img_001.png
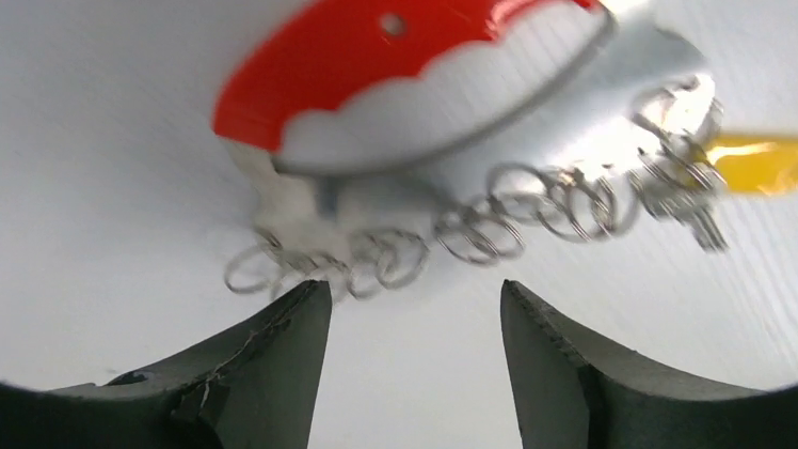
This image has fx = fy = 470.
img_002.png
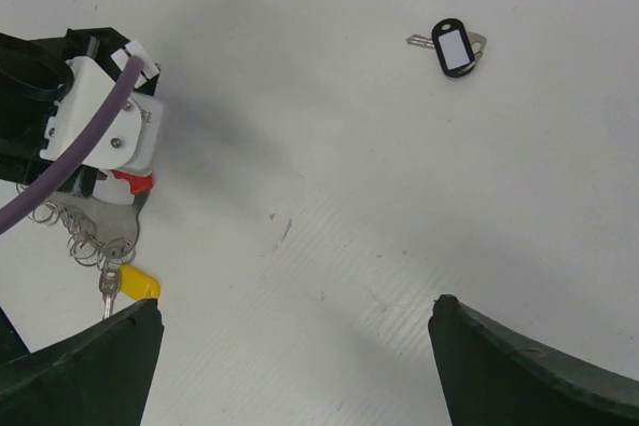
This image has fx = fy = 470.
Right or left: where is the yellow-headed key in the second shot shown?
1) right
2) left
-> 2
